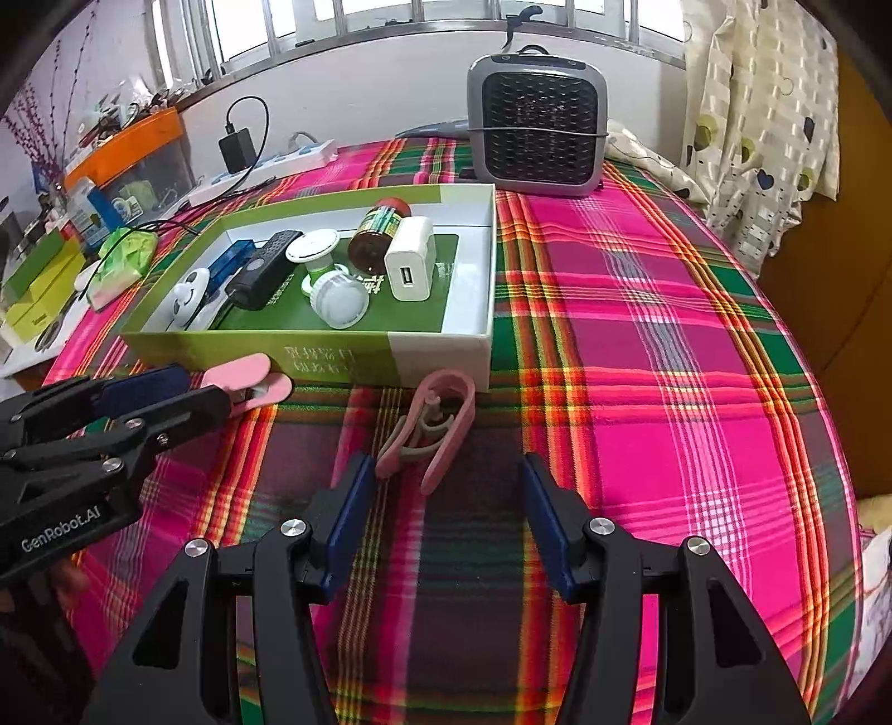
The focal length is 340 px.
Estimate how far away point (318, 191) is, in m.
0.314
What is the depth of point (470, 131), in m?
0.238
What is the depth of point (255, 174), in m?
0.383
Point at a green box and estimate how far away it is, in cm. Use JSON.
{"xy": [397, 356], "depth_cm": 13.4}
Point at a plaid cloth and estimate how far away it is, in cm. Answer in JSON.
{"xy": [664, 394], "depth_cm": 13.9}
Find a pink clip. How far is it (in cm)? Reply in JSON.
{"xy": [425, 424], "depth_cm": 13.0}
